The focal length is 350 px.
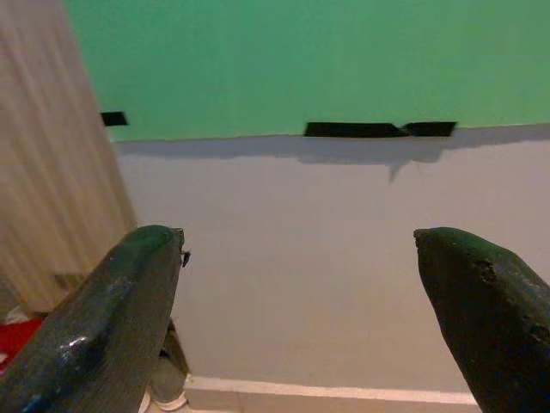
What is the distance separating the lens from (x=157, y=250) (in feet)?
0.256

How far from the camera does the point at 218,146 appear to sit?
43.2cm

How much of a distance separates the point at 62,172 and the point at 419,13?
27.00 inches

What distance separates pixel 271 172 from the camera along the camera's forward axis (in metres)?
0.447

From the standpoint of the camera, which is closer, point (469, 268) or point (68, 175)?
point (469, 268)

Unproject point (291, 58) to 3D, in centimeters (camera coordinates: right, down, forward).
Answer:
(1.7, -14.9, 36.1)

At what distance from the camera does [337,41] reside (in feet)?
1.138

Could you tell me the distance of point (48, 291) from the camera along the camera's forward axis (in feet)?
2.900

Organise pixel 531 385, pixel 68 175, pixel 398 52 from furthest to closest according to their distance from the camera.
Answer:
pixel 68 175
pixel 398 52
pixel 531 385

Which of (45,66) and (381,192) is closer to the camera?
(381,192)

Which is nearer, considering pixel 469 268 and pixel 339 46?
pixel 469 268

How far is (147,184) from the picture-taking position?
47.7cm

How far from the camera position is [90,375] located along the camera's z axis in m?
0.055

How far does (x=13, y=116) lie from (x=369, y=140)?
64.2 centimetres

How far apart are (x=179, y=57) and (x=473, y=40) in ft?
0.972

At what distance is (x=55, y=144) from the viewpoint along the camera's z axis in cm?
65.9

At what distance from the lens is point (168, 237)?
8.6cm

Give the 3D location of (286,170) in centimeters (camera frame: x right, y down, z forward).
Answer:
(1.4, -4.1, 44.3)

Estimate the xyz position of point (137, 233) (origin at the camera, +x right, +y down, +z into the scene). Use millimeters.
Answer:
(-32, 7, 81)

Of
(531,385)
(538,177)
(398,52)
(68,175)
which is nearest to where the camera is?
(531,385)

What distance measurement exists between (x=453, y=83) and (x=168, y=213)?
39.3 centimetres

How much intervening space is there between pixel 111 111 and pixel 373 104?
30.6cm

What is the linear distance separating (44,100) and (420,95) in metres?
0.617
